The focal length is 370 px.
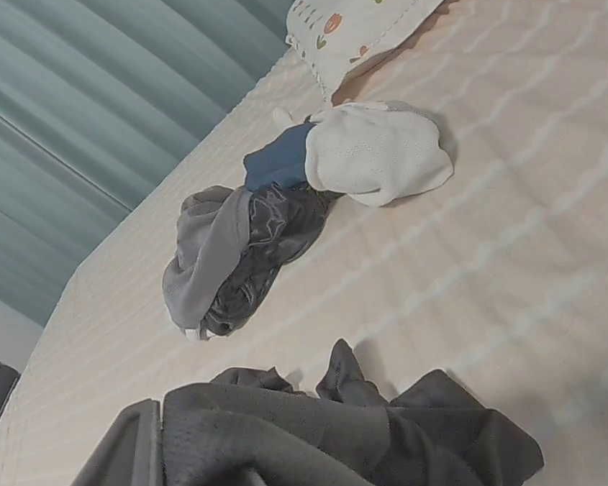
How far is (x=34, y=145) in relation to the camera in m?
1.56

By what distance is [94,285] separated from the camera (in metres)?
1.25

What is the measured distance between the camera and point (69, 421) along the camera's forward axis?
2.289ft

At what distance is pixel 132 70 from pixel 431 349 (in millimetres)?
1627

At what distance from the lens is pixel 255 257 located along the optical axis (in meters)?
0.55

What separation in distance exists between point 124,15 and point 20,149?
3.197 feet

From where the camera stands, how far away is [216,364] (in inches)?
20.36

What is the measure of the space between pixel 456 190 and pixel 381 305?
14.6cm

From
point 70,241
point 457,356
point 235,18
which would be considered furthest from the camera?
point 70,241

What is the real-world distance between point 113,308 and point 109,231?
1231 millimetres

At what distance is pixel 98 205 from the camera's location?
6.134ft

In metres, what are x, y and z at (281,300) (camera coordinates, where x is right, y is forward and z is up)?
(-0.028, 0.515, -0.078)

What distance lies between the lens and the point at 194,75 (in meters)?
1.50

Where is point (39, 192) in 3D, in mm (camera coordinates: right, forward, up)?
(-1490, 1757, 282)

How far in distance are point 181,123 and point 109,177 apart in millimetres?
527

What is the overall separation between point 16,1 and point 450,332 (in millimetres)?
1908

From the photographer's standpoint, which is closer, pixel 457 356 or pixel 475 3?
pixel 457 356

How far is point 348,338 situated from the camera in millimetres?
405

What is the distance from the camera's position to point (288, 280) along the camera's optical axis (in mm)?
533

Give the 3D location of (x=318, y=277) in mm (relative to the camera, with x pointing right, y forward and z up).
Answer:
(19, 494, -43)

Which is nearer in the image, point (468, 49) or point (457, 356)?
point (457, 356)

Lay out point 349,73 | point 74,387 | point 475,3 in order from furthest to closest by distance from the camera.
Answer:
point 74,387 → point 349,73 → point 475,3

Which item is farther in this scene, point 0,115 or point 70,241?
point 70,241
